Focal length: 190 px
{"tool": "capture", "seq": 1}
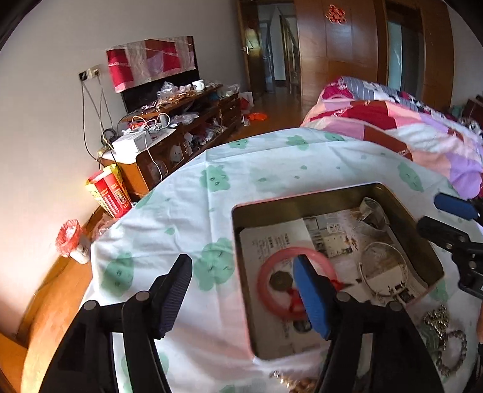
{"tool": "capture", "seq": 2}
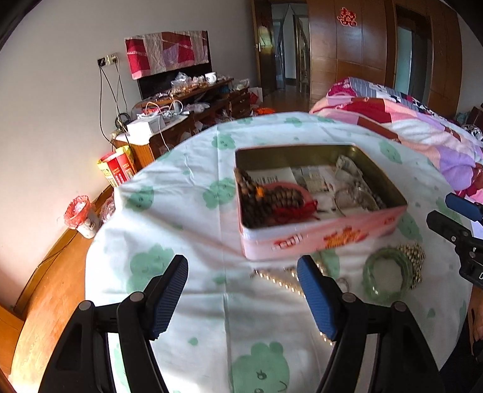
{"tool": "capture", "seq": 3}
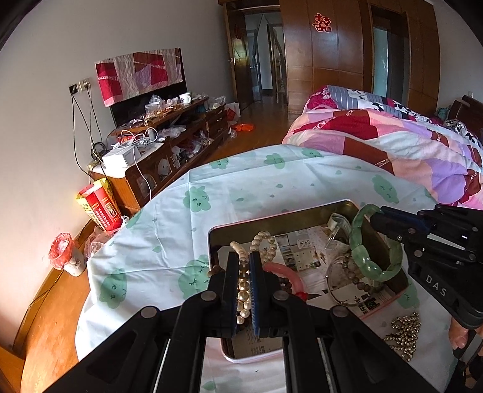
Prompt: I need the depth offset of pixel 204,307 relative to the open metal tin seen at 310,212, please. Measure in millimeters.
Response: -173 millimeters

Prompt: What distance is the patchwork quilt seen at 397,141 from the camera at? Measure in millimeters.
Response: 544 millimeters

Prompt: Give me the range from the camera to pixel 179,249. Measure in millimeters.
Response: 252 millimeters

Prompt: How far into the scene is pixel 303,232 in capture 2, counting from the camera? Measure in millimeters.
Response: 162 millimeters

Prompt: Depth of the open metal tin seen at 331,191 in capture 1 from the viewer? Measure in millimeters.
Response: 202 millimeters

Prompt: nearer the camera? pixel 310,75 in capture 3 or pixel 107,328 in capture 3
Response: Pixel 107,328 in capture 3

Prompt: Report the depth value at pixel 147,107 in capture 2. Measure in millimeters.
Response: 1246 millimeters

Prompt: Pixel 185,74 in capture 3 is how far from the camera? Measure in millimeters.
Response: 1737 millimeters

